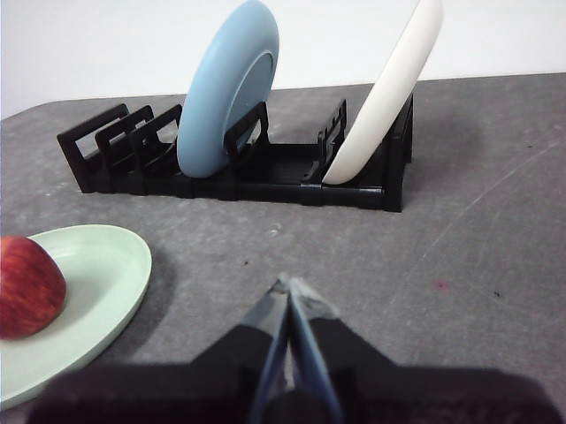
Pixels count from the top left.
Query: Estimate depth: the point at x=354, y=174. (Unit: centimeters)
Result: Depth: 36.5 centimeters.
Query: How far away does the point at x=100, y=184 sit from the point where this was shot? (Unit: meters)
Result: It's about 0.507 meters away.
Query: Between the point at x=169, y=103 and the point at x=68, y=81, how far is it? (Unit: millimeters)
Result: Around 300 millimeters, point to point.
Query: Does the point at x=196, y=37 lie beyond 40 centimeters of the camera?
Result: yep
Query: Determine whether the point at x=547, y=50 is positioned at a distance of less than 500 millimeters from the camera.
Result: nope
